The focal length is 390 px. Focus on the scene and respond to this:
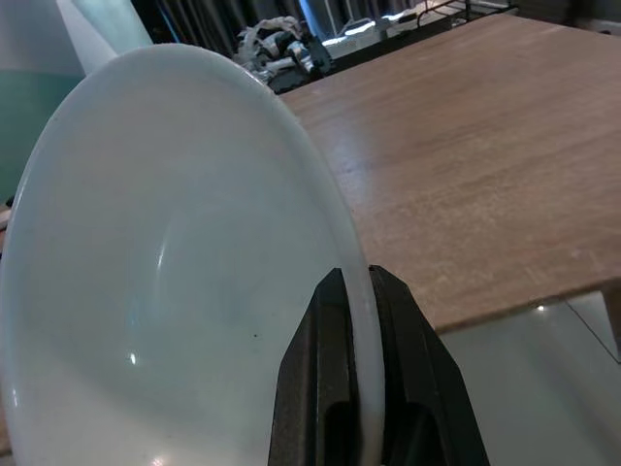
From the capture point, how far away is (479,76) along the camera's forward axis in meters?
0.500

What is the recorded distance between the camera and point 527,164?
308 millimetres

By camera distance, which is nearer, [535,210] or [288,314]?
[288,314]

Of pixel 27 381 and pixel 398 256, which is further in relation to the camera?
pixel 398 256

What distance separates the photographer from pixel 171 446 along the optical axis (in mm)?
132

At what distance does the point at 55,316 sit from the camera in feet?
0.488

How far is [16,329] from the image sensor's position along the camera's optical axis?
5.72 inches

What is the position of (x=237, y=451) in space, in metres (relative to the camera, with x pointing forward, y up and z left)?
(0.123, -0.069, 0.022)

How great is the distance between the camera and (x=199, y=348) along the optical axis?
0.452ft

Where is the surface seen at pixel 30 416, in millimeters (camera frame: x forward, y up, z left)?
(137, -64, 95)

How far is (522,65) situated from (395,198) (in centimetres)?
29.2

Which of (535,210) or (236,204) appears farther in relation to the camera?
(535,210)

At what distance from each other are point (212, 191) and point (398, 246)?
0.602 ft

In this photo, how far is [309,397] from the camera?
2.60 inches

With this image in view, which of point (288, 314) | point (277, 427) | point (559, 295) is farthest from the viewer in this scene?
point (559, 295)

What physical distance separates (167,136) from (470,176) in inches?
10.49

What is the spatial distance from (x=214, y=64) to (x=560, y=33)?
23.68 inches

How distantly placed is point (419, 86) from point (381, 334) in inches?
21.46

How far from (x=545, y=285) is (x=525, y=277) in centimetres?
1.2

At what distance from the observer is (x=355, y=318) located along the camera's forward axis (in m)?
0.069

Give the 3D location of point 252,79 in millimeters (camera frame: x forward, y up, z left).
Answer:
(81, 31, 12)

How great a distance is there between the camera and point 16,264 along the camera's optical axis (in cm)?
14.6

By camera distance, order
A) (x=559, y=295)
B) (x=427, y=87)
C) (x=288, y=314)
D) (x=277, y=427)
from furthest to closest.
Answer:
(x=427, y=87), (x=559, y=295), (x=288, y=314), (x=277, y=427)
